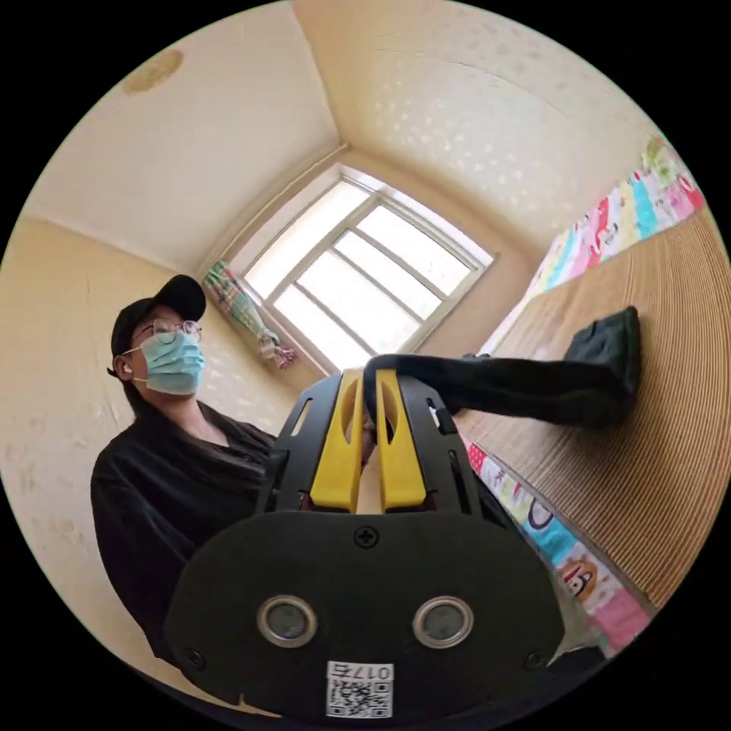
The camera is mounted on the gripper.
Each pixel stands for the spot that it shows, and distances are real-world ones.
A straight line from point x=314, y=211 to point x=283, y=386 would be 2.05m long.
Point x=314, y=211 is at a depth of 2.07m.
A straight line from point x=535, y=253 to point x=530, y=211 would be 0.43m long.
